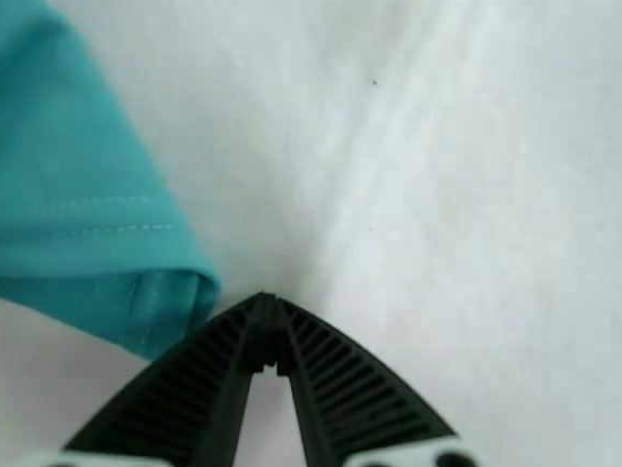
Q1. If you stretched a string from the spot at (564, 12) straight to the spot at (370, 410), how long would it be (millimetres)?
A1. 105 mm.

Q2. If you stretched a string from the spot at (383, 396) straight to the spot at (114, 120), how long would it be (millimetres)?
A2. 88 mm.

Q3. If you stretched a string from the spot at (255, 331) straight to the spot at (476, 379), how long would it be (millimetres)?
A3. 72 mm.

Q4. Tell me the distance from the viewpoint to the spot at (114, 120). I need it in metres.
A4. 0.117 m.

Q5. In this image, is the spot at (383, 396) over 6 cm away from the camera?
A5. Yes.

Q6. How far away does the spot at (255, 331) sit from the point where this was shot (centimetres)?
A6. 11.1 cm.

